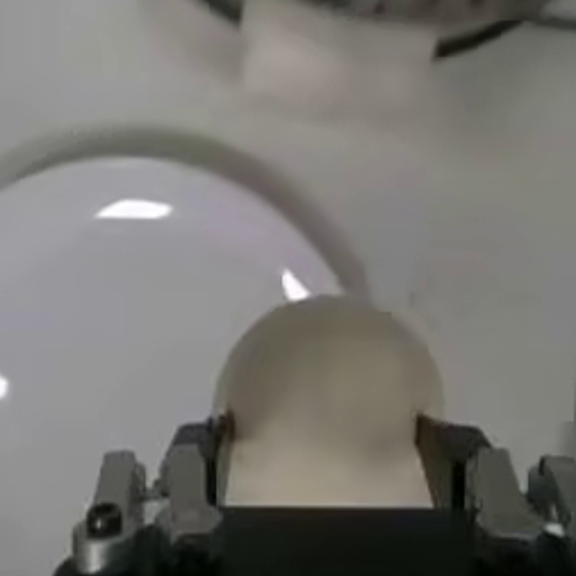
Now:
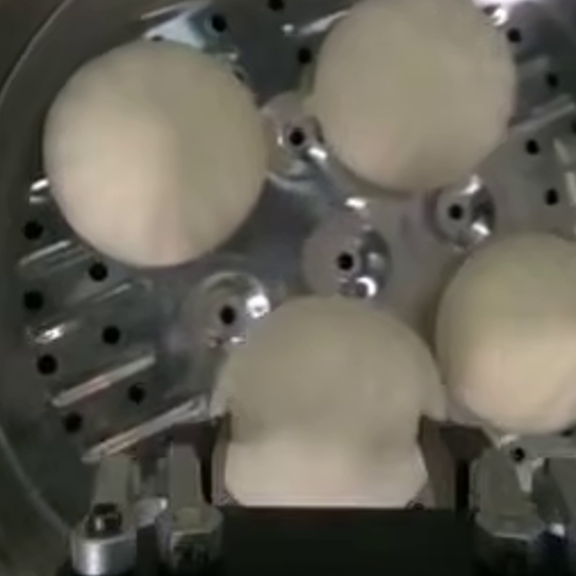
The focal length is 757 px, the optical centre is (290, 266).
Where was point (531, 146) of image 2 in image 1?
out of view
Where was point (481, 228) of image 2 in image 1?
out of view
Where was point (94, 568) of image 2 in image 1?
on the gripper
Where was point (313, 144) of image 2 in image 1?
out of view
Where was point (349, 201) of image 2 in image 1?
out of view
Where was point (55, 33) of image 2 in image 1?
out of view
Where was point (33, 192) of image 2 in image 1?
out of view
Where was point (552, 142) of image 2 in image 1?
out of view
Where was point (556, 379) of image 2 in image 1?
out of view
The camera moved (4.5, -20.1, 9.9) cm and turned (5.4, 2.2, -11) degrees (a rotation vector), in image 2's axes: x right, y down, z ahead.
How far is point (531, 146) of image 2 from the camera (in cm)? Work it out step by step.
Same point in image 1: out of view, so can't triangulate
Depth by eye ≈ 32.1 cm
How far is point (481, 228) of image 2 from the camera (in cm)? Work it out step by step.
Same point in image 1: out of view, so can't triangulate
Depth by eye ≈ 31.0 cm
